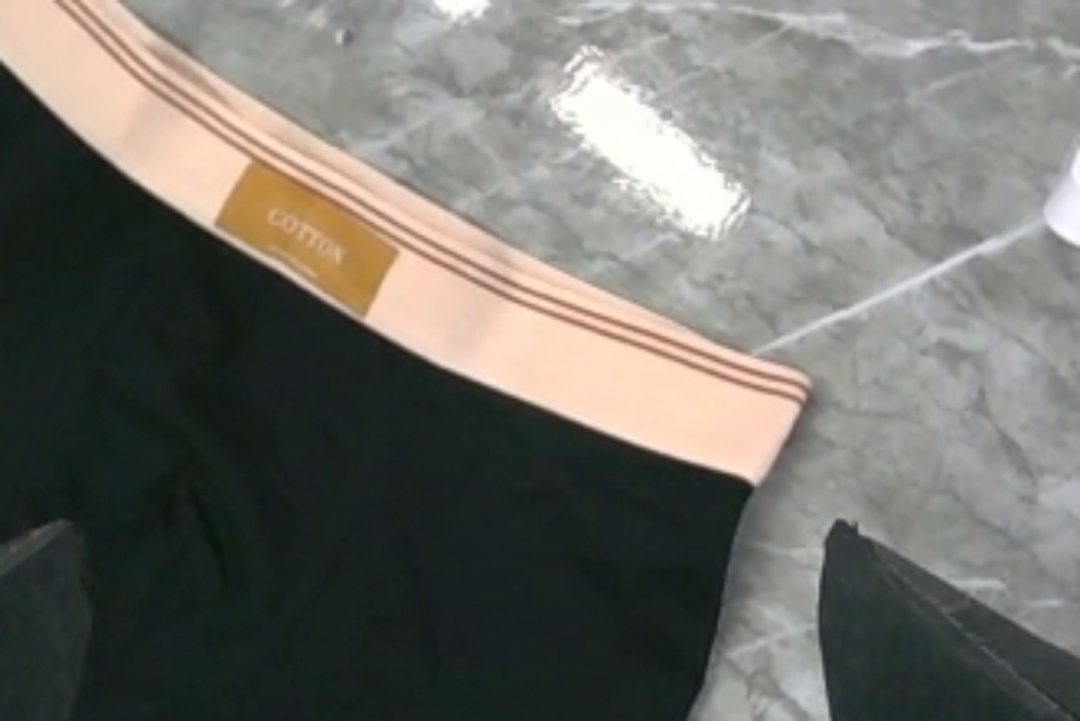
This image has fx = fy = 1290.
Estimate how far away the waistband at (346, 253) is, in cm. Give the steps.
True span ≈ 4.0 cm
Opposite edges: (321, 299), (389, 180)
Apparent span = √((389 - 321)² + (299 - 180)²) = 137 px
Distance from the camera = focal length × true span / apparent span = 1290 × 4.0 / 137 = 37.7 cm
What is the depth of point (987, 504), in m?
0.34
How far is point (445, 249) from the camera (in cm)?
37.1
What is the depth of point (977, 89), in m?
0.35
